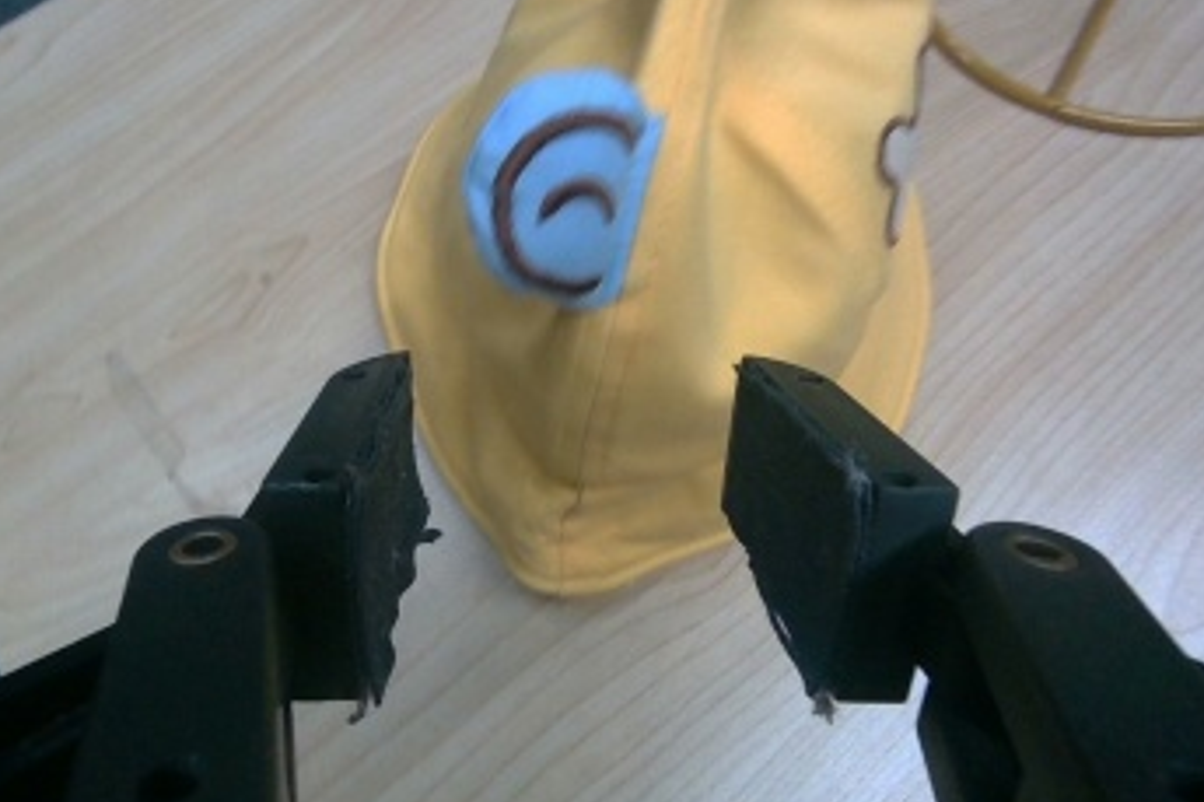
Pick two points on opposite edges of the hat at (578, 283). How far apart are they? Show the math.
True size ≈ 18.5 cm
Edges: (379, 283), (925, 283)
Size in the image = 925 - 379 = 546 px
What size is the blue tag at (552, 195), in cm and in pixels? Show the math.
True size ≈ 4.2 cm
Edges: (528, 293), (583, 72)
Size in the image = √((583 - 528)² + (293 - 72)²) = 228 px
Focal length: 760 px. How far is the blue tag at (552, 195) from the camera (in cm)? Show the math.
Distance = focal length × true size / size in the image = 760 × 4.2 / 228 = 14.0 cm
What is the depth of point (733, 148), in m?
0.17
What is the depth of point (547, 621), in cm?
23.1
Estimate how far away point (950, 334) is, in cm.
25.0
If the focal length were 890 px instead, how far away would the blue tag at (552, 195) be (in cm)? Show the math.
Distance = focal length × true size / size in the image = 890 × 4.2 / 228 = 16.4 cm
